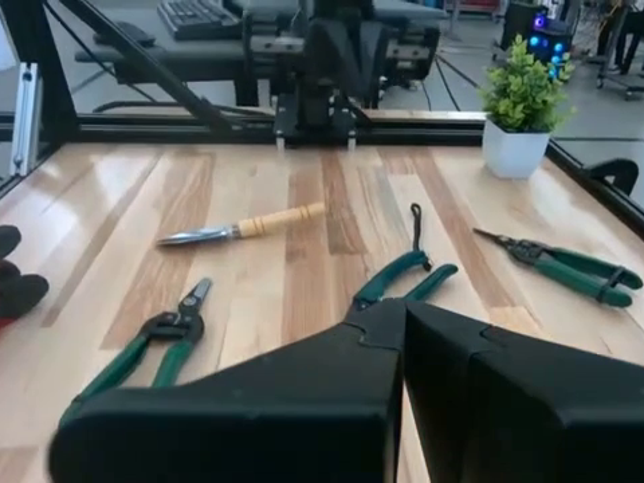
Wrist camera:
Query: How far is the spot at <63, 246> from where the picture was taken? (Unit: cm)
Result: 44.5 centimeters
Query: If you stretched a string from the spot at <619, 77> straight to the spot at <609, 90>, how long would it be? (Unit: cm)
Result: 18.2 centimeters
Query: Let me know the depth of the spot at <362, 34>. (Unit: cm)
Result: 38.4 centimeters
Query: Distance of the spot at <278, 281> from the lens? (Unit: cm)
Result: 40.3 centimeters
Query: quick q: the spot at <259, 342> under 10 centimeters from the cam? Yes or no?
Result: No
